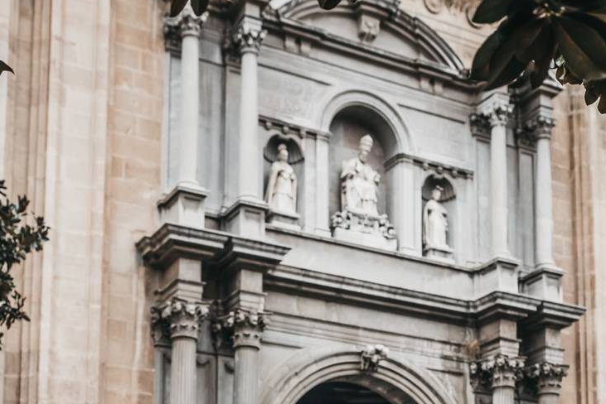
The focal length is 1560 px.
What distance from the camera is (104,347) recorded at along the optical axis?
18723 mm

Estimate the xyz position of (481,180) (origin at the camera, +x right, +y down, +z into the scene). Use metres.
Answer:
(2.57, -0.31, 22.48)

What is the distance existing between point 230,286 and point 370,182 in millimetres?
3147

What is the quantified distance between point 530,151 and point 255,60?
494 cm

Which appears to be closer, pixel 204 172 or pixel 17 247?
pixel 17 247

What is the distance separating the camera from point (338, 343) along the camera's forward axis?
20322mm

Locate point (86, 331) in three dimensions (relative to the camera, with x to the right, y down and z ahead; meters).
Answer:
(-2.56, 1.54, 18.48)

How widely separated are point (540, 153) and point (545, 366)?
10.6 feet

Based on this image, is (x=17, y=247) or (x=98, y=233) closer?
(x=17, y=247)

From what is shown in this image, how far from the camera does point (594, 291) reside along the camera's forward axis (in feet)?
76.0

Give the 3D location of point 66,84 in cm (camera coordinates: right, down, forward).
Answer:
(-293, -146, 1940)

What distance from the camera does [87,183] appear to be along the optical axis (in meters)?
19.1

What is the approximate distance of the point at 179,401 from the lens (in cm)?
1841

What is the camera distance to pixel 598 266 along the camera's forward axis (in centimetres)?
2327

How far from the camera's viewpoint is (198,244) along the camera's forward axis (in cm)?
1882

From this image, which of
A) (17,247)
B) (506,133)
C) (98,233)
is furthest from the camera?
(506,133)

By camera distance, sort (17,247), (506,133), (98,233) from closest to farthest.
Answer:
(17,247) < (98,233) < (506,133)

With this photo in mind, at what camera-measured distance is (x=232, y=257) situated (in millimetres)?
19033

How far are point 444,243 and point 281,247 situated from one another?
3.50m

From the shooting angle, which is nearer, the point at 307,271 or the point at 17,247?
the point at 17,247

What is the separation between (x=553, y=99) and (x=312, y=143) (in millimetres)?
4681

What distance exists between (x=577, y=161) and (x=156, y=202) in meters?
7.35

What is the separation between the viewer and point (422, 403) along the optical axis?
20.8 m
